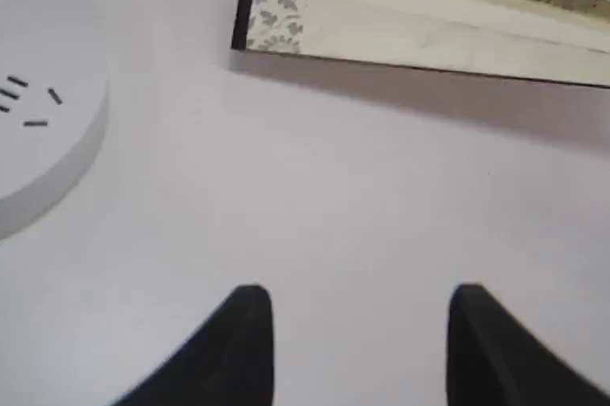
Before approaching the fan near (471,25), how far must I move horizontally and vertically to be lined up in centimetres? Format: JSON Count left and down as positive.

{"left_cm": -4.9, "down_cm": -2.3}

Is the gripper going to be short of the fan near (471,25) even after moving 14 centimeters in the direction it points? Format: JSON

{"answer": true}

